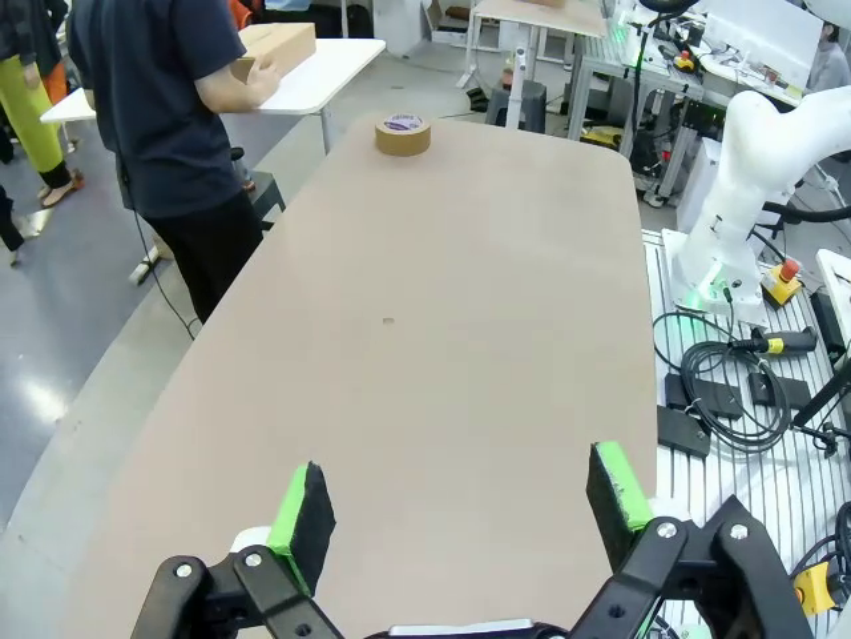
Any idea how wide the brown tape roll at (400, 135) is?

10.5 centimeters, roughly.

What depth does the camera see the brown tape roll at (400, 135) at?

85.5 centimeters, roughly.

